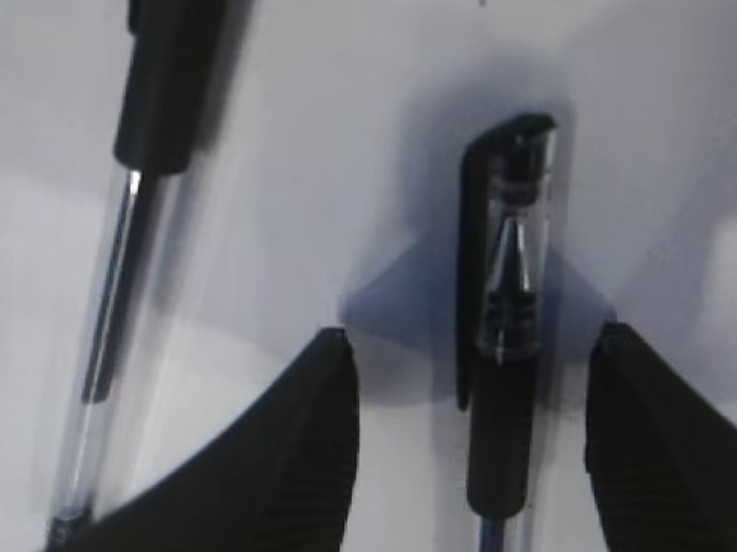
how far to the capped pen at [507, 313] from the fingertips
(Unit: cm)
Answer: Close to 1.5cm.
